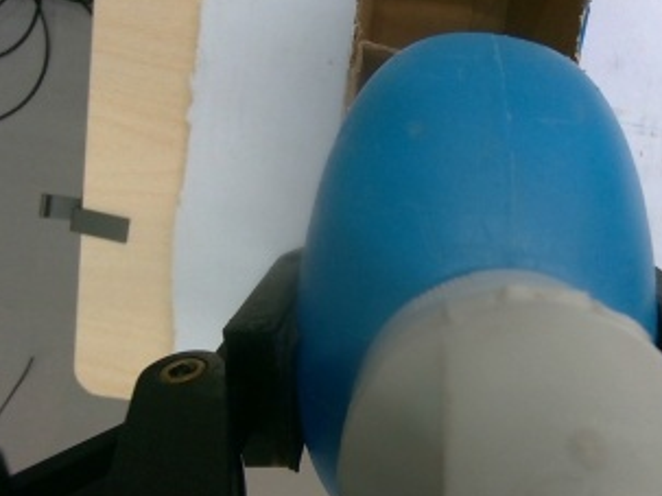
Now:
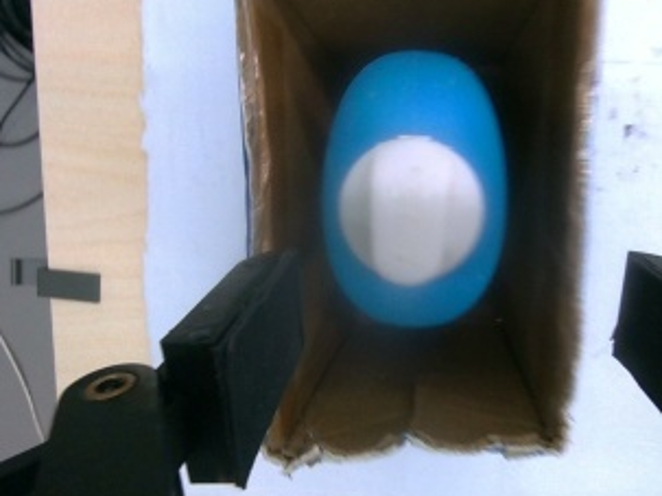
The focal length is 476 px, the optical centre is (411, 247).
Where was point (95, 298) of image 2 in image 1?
[122, 238]
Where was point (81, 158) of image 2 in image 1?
[126, 117]
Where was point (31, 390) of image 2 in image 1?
out of view
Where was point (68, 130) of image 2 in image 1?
[117, 90]
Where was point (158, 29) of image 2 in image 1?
[213, 20]
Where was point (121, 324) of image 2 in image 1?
[144, 264]
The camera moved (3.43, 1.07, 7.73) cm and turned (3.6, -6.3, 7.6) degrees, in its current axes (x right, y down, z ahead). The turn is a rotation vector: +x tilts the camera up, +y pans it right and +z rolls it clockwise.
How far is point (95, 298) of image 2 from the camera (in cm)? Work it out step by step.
Same point in image 1: (122, 238)
Lens distortion: small
Without the rotation = (122, 238) rotated by (-3.6, 6.3, -7.6) degrees = (192, 300)
Parallax in x = 192 - 95 = 97 px
Pixels from centre = 192 - 411 = -219 px
Depth = (focal length × move right - pixels from centre × move ahead) / parallax = (476 × 3.43 - (-219) × 7.73) / 97 = (1632.68 - (-1692.87)) / 97 = 3325.55 / 97 = 34.3 cm
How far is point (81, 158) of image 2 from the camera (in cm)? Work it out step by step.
Same point in image 1: (126, 117)
Lens distortion: small
Without the rotation = (126, 117) rotated by (-3.6, 6.3, -7.6) degrees = (184, 188)
Parallax in x = 184 - 81 = 103 px
Pixels from centre = 184 - 411 = -227 px
Depth = (focal length × move right - pixels from centre × move ahead) / parallax = (476 × 3.43 - (-227) × 7.73) / 103 = (1632.68 - (-1754.71)) / 103 = 3387.39 / 103 = 32.9 cm
